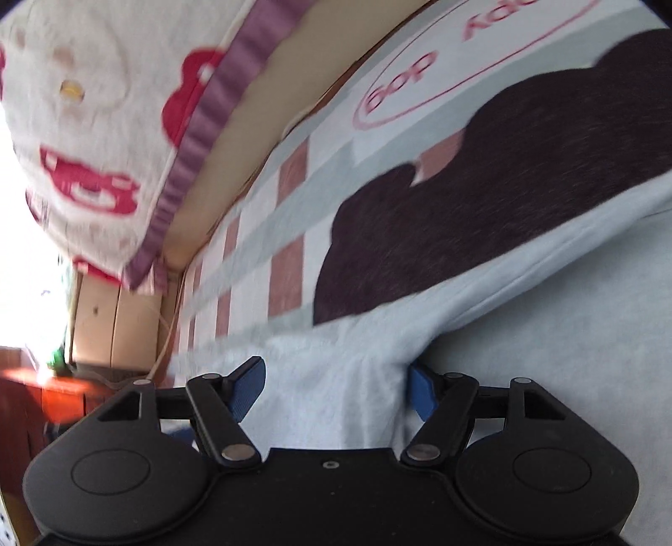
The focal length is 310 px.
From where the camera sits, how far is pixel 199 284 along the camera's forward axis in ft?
2.081

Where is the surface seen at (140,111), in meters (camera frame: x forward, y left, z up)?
(0.301, 0.245, 0.229)

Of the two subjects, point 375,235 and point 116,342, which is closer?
point 375,235

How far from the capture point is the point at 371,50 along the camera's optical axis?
0.247 m

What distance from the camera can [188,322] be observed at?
0.688m

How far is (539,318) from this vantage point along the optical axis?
0.349 ft

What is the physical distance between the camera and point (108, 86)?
25.0cm

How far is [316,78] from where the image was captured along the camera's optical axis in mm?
288

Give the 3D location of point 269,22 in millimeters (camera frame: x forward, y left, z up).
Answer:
(213, 59, 251)

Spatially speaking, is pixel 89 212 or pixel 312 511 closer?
pixel 312 511

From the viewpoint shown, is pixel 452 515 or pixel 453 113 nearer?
pixel 452 515

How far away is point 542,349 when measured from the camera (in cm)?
10.3

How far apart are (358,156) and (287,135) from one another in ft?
0.635

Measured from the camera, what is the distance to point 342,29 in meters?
0.226

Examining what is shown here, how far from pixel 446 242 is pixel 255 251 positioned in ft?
0.897

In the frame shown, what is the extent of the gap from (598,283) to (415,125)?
14.8 cm

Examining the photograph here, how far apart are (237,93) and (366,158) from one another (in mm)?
203
